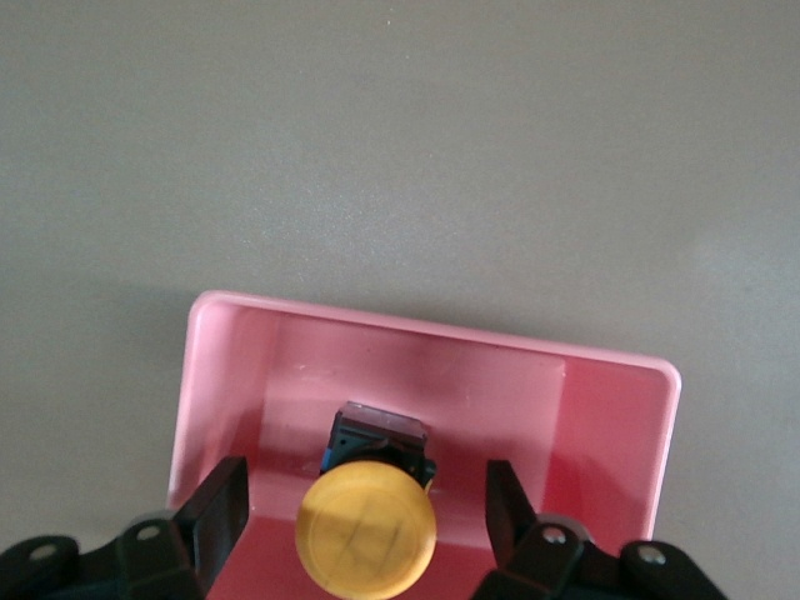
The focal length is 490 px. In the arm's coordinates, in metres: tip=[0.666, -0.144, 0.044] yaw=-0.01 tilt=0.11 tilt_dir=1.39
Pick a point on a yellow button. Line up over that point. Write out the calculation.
Yellow button: pixel (366, 524)
Going straight down, the gripper lands at: (371, 478)
Offset right in the image ≈ 0.001 m
Offset up in the image ≈ 0.000 m
Image right, in the arm's axes = (cos(yaw), sin(yaw)) = (cos(-0.01), sin(-0.01)) = (1.000, -0.010)
Image up, in the arm's axes = (-sin(yaw), cos(yaw)) = (0.010, 1.000)
Move = offset right * image right + offset up * image up = 0.001 * (1.000, -0.010) + 0.000 * (0.010, 1.000) = (0.001, 0.000) m
New position = tip + move = (0.666, -0.144) + (0.001, 0.000) = (0.667, -0.144) m
Length of the move = sqrt(0.001^2 + 0.000^2) = 0.001 m
Lined up to begin with (within 0.02 m)? 0.001 < 0.02, so yes
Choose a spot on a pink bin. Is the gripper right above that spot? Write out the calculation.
Pink bin: pixel (425, 343)
Going straight down, the gripper lands at: (371, 478)
Offset right in the image ≈ 0.023 m
Offset up in the image ≈ 0.041 m
Image right, in the arm's axes = (cos(yaw), sin(yaw)) = (cos(-0.01), sin(-0.01)) = (1.000, -0.010)
Image up, in the arm's axes = (-sin(yaw), cos(yaw)) = (0.010, 1.000)
Move = offset right * image right + offset up * image up = 0.023 * (1.000, -0.010) + 0.041 * (0.010, 1.000) = (0.023, 0.041) m
New position = tip + move = (0.666, -0.144) + (0.023, 0.041) = (0.689, -0.103) m
Length of the move = sqrt(0.023^2 + 0.041^2) = 0.047 m
Lined up (within 0.02 m)? 0.047 >= 0.02, so no
